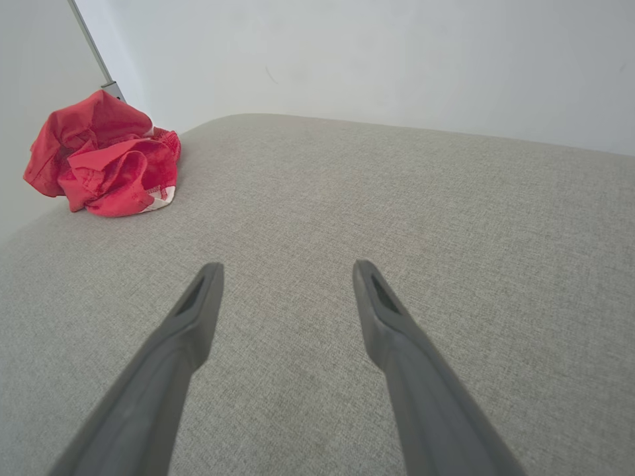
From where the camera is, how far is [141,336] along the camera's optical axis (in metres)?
0.20

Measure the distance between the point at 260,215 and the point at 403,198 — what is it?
0.11 meters

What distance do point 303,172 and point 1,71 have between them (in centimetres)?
89.4

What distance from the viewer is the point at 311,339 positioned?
0.571 ft

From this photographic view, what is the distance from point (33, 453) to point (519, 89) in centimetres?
60.3

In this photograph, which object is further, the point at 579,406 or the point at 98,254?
the point at 98,254

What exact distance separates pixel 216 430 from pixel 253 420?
2.0cm

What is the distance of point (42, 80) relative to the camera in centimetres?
79.4

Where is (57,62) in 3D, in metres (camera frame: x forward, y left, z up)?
(0.815, 0.673, 0.457)

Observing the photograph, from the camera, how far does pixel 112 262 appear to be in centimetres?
27.2

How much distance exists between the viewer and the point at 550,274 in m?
0.18

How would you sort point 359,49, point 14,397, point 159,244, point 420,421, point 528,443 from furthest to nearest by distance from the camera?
point 359,49
point 159,244
point 14,397
point 528,443
point 420,421

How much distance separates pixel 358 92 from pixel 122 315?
51.4cm

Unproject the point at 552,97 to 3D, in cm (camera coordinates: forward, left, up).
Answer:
(43.1, -29.7, 17.7)

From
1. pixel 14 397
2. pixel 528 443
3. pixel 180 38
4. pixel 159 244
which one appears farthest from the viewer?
pixel 180 38

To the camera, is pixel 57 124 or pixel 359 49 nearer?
pixel 57 124

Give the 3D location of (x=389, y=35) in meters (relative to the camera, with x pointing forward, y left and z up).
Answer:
(0.504, -0.105, 0.299)

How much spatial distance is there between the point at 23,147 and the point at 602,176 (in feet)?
3.64

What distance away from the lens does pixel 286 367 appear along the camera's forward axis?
0.17 metres

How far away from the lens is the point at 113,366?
19.1 cm

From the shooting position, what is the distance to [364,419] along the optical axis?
14.0cm

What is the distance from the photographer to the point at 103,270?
26.8 cm

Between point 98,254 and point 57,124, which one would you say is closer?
point 98,254
